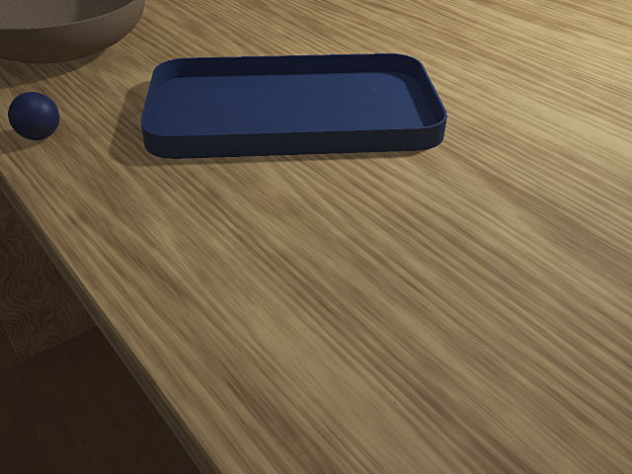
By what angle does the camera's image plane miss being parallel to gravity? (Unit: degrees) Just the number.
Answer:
39
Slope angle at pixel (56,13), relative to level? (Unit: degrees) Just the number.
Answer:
30
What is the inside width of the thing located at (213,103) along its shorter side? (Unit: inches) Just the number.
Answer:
6
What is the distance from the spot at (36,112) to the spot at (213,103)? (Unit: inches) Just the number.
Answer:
7
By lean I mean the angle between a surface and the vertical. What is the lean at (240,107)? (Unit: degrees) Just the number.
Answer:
90
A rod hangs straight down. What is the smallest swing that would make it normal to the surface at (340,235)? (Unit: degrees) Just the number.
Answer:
0
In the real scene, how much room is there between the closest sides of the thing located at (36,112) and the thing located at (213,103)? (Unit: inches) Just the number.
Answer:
3
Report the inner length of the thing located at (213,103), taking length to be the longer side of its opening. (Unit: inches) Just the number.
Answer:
11
